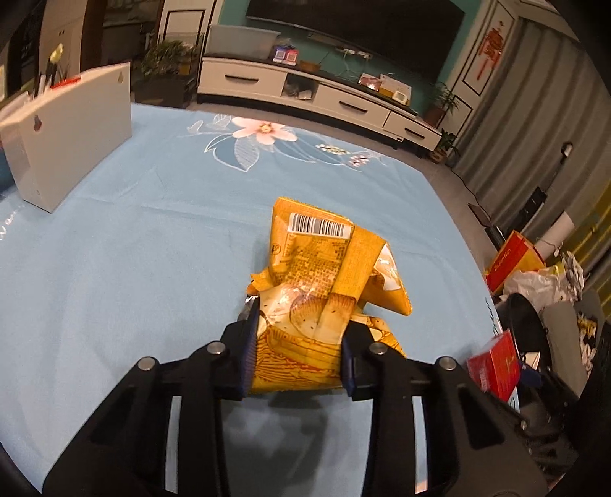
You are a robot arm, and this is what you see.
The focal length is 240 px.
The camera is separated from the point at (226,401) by 121 mm.
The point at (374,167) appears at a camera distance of 381 mm.
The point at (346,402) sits 139 mm from the camera.
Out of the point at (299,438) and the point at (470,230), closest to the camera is the point at (299,438).
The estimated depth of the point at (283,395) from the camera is 133 mm.
